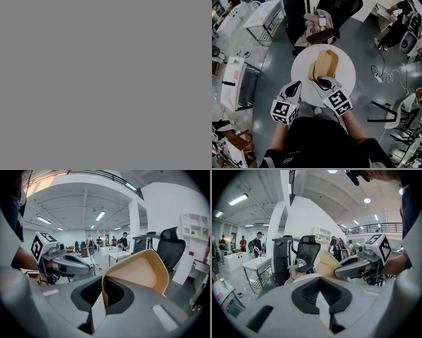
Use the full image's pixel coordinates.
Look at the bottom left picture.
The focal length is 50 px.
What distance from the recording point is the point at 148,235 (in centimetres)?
73.5

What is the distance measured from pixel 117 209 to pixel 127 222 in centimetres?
212.5

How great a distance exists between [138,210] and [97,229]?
4.09m

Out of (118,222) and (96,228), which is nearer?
(118,222)

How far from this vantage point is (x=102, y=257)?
144.07 inches

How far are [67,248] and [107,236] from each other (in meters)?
4.44

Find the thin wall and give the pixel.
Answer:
(162, 272)

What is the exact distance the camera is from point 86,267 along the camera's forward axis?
146 mm

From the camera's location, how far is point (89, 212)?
2.22 m

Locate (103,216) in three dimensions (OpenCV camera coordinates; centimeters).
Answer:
(-10.8, -251.9, 288.9)

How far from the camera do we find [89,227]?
460.9cm

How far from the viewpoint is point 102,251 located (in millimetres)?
3821

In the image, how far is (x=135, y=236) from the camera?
4.507ft

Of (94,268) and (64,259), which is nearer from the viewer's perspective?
(64,259)

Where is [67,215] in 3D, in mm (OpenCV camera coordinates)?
(-2251, -2290, 2142)

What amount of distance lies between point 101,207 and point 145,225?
3899mm

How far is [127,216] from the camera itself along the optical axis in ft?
8.62

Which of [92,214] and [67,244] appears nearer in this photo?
[92,214]
